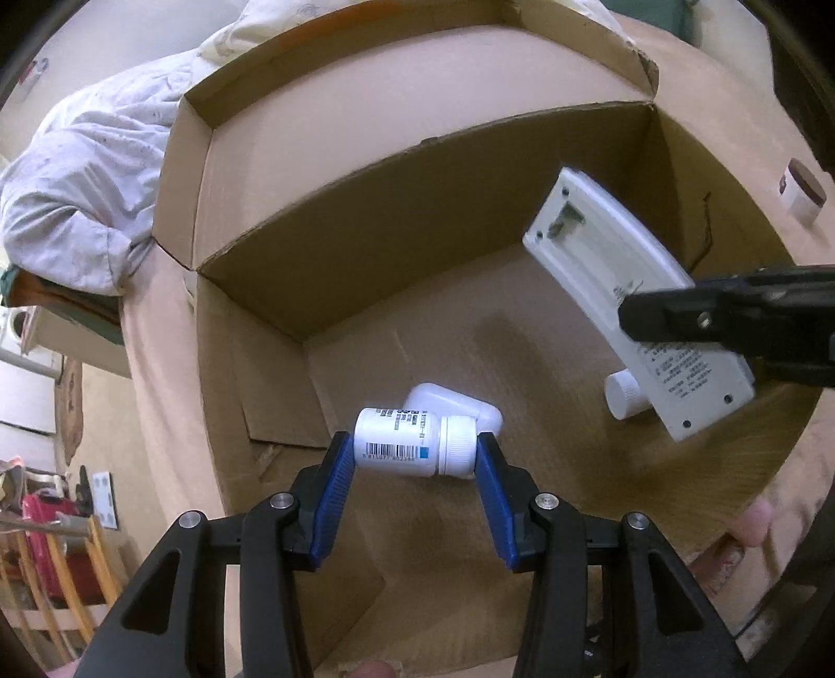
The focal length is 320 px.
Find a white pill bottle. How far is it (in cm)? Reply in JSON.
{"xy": [392, 441], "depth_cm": 11.1}
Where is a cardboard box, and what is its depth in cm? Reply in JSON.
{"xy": [355, 180], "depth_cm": 11.9}
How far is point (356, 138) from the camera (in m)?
0.124
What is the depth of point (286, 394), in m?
0.166
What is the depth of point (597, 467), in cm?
15.4
